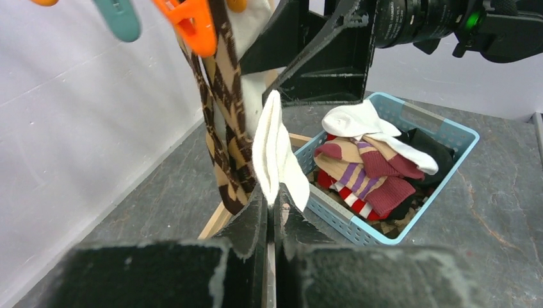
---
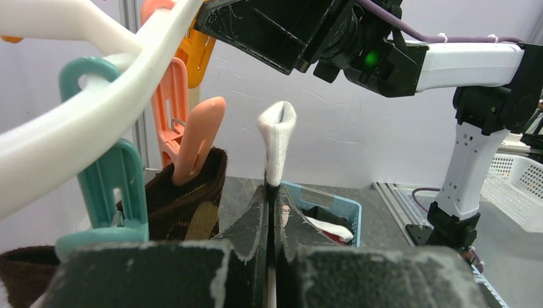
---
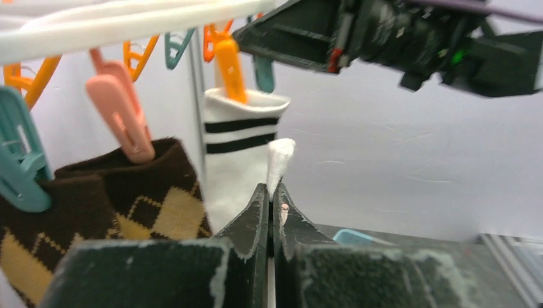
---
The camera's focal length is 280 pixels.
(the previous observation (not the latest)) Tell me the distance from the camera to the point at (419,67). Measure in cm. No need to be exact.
around 31 cm
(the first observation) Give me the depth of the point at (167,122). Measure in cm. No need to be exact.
around 63 cm
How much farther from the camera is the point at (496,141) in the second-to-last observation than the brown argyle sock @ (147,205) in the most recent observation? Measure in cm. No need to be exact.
29 cm
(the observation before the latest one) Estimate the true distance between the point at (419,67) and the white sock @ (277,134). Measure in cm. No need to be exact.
around 27 cm
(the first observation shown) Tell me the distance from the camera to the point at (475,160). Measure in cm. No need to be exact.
around 54 cm
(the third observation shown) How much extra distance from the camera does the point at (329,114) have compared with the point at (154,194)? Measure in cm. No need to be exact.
around 50 cm
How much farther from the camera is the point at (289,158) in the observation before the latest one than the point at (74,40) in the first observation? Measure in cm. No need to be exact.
44 cm
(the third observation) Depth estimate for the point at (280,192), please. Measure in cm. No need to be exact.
around 12 cm
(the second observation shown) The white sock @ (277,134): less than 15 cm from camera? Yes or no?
yes
